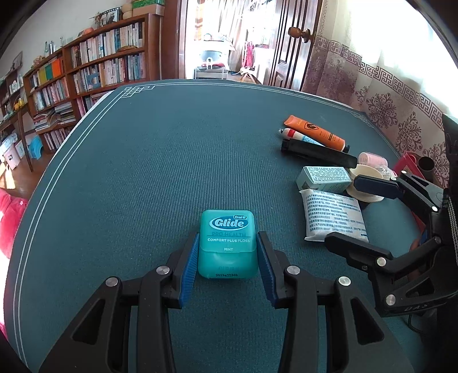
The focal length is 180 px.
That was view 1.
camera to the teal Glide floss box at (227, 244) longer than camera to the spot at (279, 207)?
no
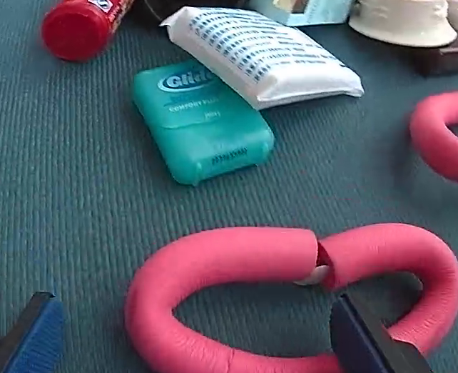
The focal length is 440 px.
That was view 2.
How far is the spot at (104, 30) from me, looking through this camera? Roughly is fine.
approximately 17 cm
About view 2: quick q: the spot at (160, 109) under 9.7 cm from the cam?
no
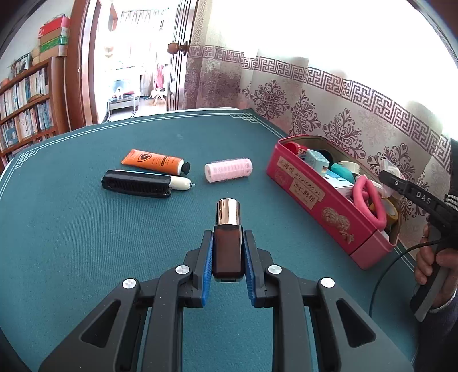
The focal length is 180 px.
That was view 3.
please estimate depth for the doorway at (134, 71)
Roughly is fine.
approximately 310 cm
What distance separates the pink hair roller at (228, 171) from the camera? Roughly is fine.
approximately 25 cm
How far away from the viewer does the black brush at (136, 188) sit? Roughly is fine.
approximately 20 cm
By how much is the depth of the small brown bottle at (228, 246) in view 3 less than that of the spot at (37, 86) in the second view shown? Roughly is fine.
7 cm
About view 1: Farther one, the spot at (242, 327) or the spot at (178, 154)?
the spot at (178, 154)
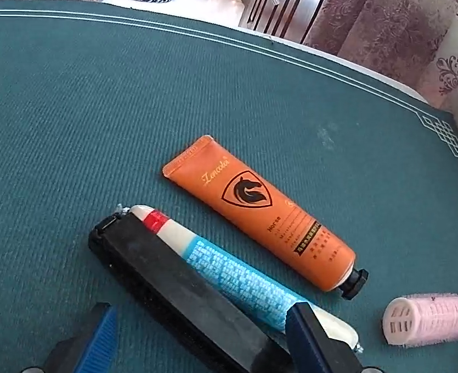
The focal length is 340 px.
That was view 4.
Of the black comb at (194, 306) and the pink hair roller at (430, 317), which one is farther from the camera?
the pink hair roller
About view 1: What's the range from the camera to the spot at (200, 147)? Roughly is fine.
approximately 20 cm
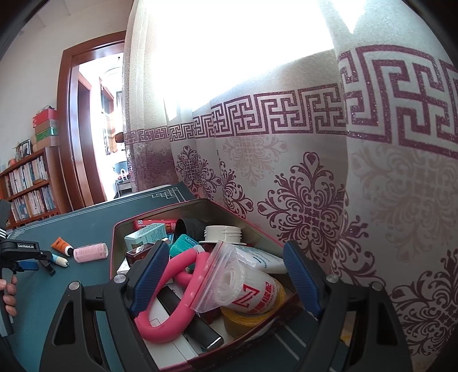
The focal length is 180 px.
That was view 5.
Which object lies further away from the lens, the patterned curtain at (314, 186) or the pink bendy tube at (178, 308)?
the patterned curtain
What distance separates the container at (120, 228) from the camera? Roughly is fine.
approximately 25 cm
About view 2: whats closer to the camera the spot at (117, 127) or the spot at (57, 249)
the spot at (57, 249)
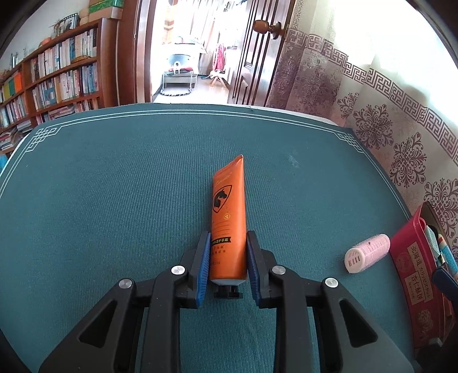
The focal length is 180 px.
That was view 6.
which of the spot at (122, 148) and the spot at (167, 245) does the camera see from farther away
the spot at (122, 148)
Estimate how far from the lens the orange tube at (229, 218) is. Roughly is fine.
approximately 12 cm
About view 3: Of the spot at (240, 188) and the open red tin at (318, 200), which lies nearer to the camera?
the open red tin at (318, 200)
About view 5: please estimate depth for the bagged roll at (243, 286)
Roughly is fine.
approximately 11 cm
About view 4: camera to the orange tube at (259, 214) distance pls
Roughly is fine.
approximately 16 cm
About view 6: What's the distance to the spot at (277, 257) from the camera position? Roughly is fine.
approximately 13 cm
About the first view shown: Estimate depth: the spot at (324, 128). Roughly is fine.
approximately 28 cm
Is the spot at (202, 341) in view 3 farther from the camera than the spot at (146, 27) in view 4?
no
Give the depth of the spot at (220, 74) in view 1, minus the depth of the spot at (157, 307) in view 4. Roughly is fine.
264 cm
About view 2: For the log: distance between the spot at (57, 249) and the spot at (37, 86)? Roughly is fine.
approximately 8 cm
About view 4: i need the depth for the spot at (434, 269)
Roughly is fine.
approximately 20 cm
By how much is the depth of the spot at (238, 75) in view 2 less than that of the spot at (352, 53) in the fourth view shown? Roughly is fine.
31 cm
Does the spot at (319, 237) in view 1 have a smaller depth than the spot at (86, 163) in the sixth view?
yes
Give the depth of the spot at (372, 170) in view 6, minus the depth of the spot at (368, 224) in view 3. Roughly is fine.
11 cm
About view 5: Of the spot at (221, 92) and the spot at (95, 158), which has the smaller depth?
the spot at (221, 92)
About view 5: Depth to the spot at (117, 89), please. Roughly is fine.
approximately 342 cm
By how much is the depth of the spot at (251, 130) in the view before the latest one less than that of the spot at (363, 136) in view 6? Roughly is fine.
15 cm
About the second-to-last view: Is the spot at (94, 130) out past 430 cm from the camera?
no
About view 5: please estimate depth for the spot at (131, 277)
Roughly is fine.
approximately 7 cm
